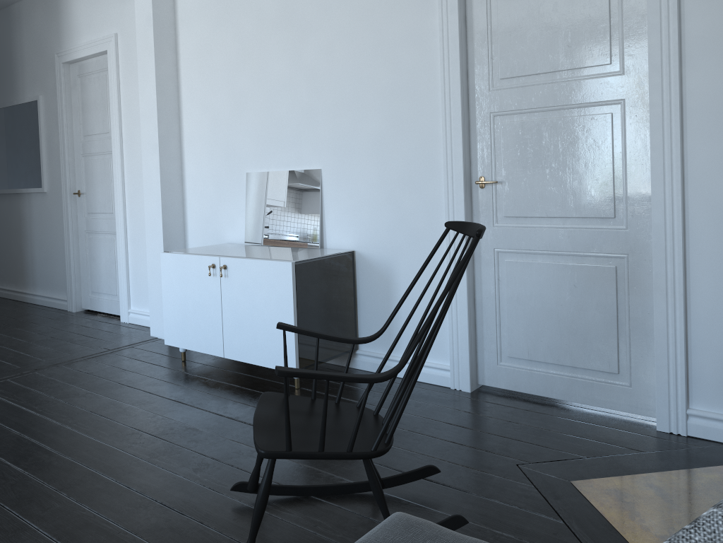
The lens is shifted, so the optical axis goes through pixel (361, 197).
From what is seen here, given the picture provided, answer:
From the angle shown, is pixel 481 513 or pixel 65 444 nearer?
pixel 481 513

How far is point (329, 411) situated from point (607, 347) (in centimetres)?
150

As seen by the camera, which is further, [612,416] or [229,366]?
[229,366]

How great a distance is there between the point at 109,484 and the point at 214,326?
1.38m

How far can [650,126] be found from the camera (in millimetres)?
2729

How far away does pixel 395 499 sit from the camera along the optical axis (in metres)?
2.26

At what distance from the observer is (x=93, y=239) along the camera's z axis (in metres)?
5.78

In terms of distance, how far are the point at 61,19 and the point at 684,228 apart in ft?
18.3

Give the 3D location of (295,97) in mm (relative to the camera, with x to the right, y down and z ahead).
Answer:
(-431, -652, 4058)

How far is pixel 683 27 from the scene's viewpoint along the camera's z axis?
8.72 ft

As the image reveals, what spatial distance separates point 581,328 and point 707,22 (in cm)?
148

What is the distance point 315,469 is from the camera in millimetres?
2526

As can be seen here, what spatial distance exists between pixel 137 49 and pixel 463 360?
11.0 feet

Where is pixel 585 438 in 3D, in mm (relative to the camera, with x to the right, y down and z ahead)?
(980, 1053, 2717)

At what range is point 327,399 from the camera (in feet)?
6.02

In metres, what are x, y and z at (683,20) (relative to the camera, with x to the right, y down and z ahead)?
(1.37, -0.75, 2.66)

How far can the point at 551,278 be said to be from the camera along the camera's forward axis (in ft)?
10.2

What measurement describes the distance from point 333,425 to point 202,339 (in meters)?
2.02

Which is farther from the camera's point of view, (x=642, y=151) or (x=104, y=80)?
(x=104, y=80)

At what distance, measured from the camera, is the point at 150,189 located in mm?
4759

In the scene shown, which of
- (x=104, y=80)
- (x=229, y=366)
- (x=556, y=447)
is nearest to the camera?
(x=556, y=447)

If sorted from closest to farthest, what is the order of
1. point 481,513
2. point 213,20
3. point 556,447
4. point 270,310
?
point 481,513 < point 556,447 < point 270,310 < point 213,20

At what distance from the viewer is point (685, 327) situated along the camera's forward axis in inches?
106
